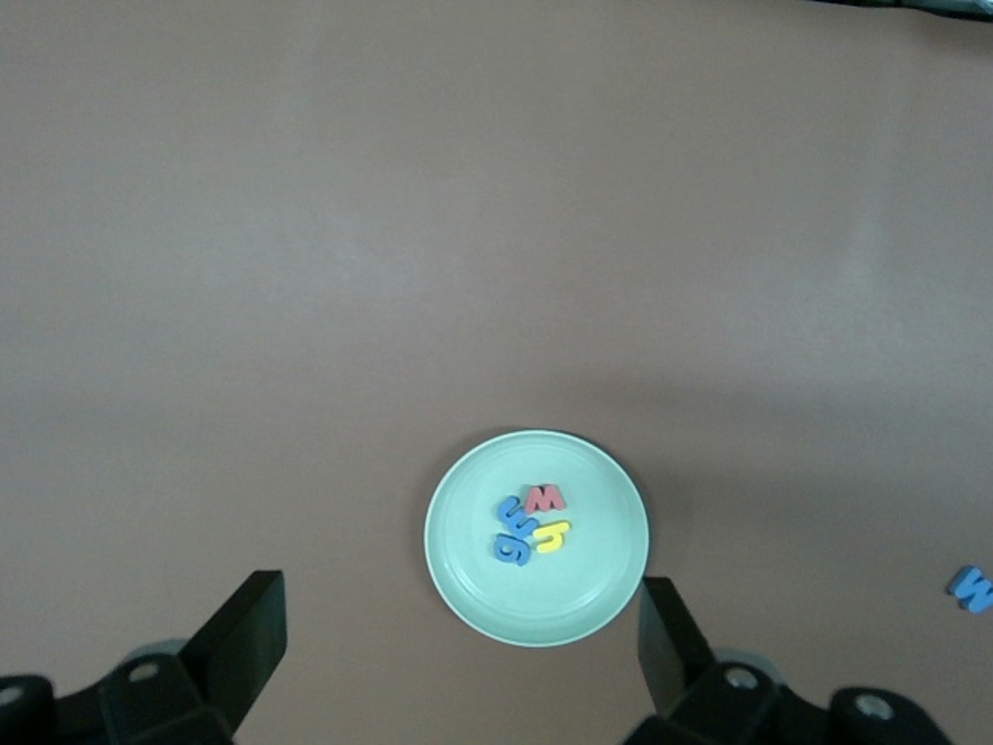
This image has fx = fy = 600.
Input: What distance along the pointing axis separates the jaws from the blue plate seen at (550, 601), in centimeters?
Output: 38 cm
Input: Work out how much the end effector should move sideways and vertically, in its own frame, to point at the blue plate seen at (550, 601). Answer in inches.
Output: Right: 2 in, then down: 7 in
